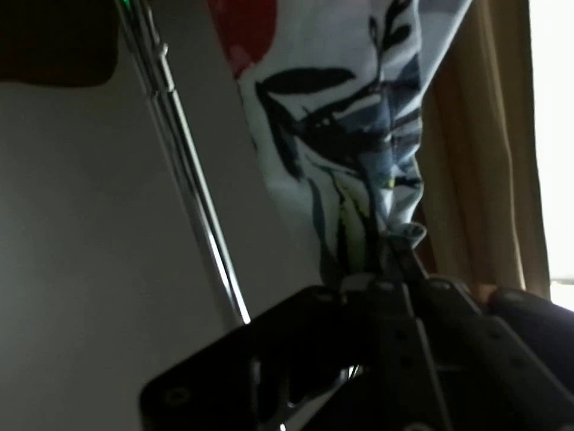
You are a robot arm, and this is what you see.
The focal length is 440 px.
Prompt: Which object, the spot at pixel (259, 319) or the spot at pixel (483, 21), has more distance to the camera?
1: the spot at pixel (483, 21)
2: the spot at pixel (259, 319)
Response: 1

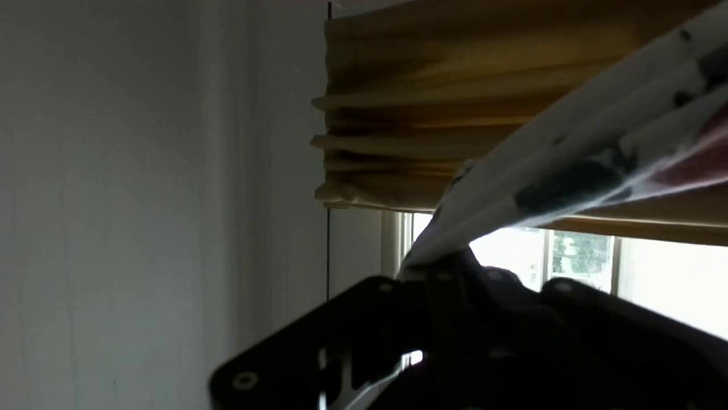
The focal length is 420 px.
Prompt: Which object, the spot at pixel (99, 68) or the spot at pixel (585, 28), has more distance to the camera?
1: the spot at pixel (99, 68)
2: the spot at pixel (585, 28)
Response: 1

